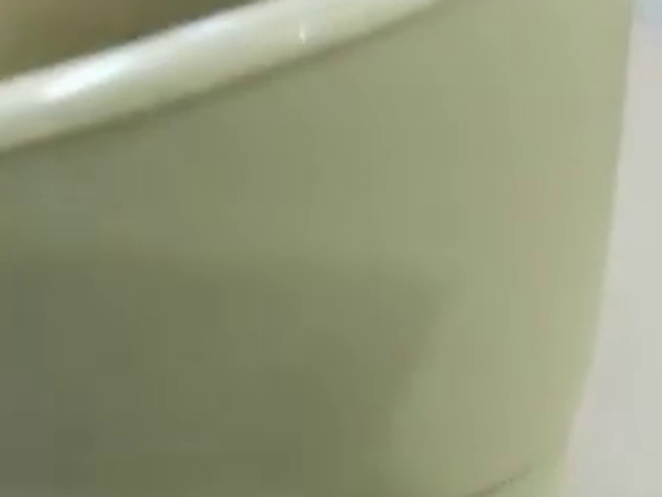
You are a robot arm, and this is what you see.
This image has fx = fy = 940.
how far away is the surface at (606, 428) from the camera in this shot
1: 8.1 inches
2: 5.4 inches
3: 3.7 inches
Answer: 1
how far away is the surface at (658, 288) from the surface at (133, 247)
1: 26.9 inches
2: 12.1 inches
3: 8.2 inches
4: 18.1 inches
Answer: 3
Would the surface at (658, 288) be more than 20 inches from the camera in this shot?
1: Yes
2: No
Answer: 2
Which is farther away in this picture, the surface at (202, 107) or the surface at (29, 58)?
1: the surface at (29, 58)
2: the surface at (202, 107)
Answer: 1
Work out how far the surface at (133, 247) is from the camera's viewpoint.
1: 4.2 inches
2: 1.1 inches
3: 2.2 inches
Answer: 3
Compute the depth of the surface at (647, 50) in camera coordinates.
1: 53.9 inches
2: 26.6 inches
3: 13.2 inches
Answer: 3
